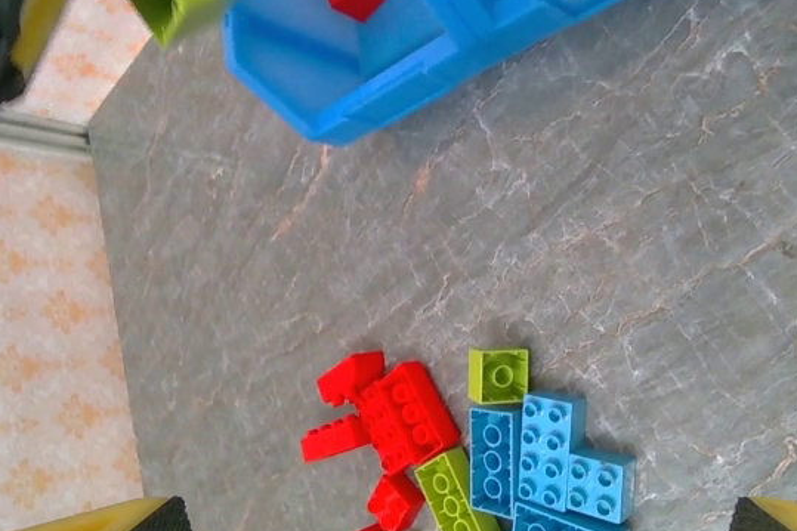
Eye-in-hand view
Q1. Is the light blue brick located at x=602, y=487 within 50 cm of the gripper's fingertips by straight-line distance?
A1. Yes

Q2. Would moving right or moving left take the gripper away from the short blue brick located at x=494, y=432?
A2. Left

